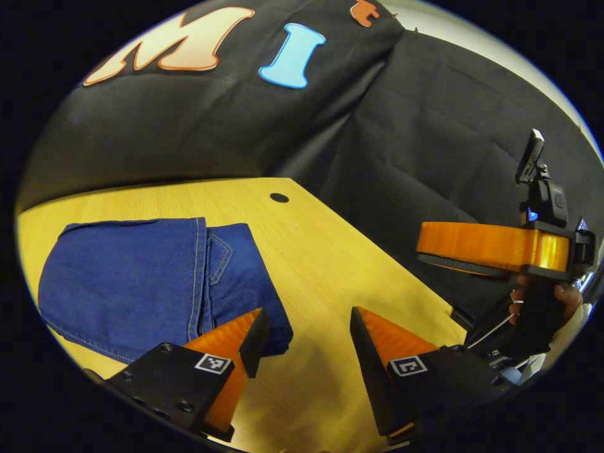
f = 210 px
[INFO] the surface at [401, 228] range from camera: 587 mm
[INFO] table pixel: [327, 251]
